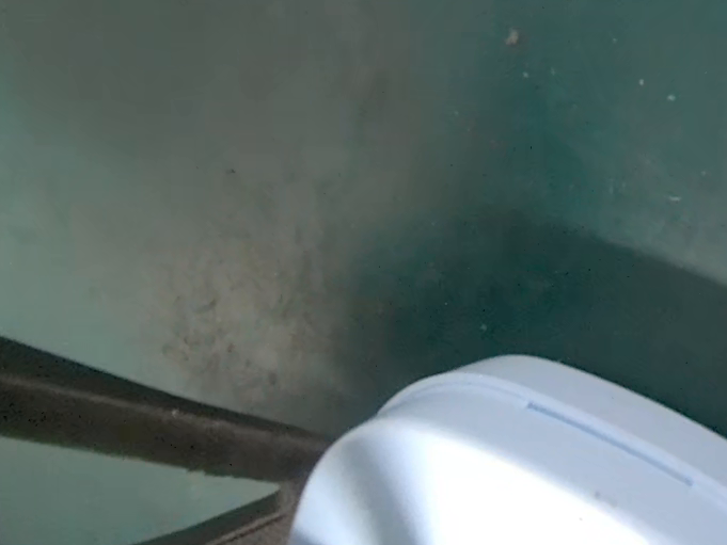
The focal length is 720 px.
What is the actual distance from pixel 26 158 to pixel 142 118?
1.76 inches

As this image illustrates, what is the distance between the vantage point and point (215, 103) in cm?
19.3

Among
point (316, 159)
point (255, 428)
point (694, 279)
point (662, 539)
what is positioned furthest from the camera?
point (316, 159)

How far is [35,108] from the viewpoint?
233 mm

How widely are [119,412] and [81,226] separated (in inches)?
3.79

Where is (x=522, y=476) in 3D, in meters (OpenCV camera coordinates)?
(0.023, 0.028, 0.105)

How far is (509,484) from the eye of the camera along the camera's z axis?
0.106m

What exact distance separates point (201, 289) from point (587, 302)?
0.335 feet

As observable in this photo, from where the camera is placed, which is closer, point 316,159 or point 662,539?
point 662,539

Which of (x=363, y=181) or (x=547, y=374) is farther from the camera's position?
(x=363, y=181)

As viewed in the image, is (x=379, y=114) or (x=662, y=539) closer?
(x=662, y=539)

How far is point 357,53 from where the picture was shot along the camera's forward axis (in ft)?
0.545

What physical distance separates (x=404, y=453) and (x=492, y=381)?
0.058 ft

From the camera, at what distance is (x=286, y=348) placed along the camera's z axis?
18.6 cm

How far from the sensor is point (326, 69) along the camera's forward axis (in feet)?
0.564

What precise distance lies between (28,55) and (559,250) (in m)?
0.160

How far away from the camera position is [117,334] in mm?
221

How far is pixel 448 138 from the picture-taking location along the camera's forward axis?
0.504 ft

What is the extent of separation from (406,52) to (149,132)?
0.077 meters

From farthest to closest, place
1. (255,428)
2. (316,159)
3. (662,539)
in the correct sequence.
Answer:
(316,159)
(255,428)
(662,539)

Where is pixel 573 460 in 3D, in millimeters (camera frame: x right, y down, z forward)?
(31, 26, 104)

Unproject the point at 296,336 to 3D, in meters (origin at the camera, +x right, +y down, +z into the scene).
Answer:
(-0.013, 0.014, 0.184)

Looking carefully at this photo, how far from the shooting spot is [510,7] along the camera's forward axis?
0.142 m
